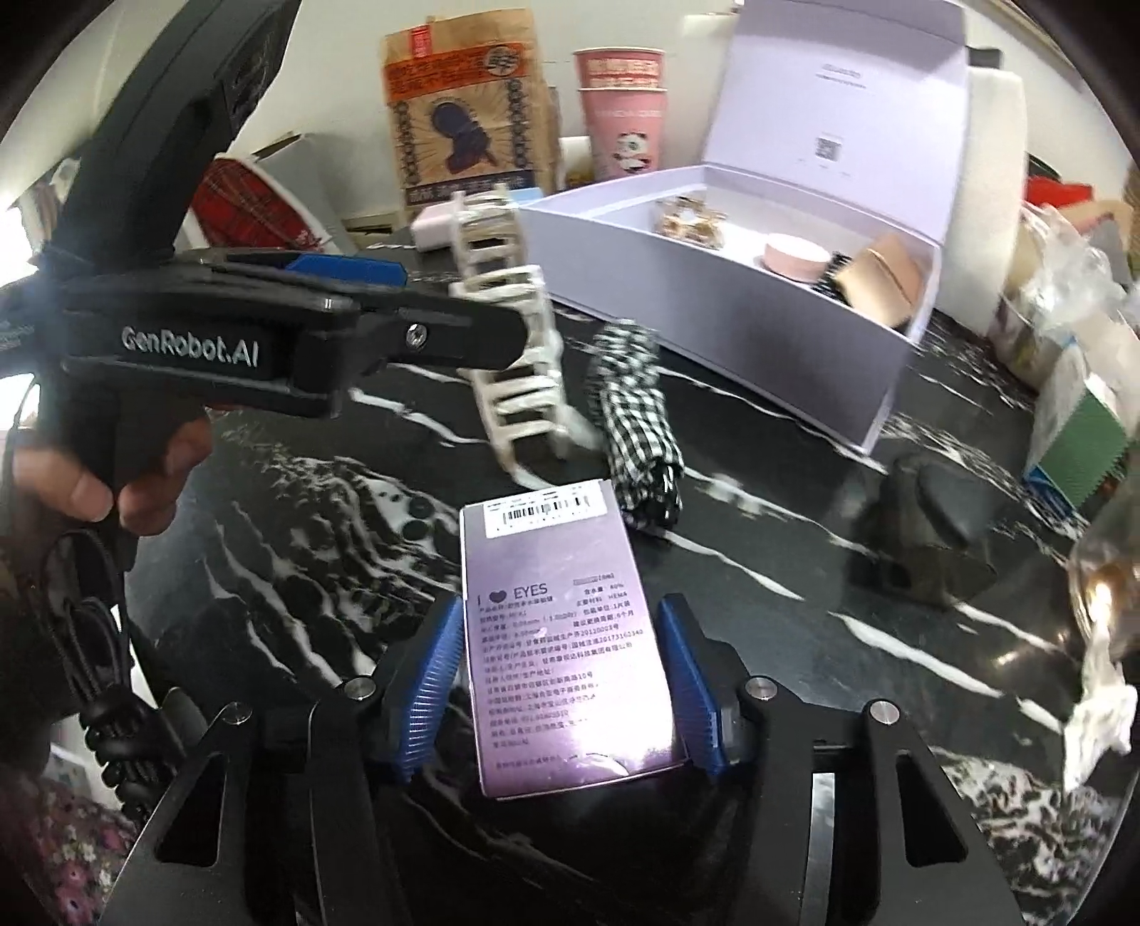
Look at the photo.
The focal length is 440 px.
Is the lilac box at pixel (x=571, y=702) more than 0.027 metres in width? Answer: yep
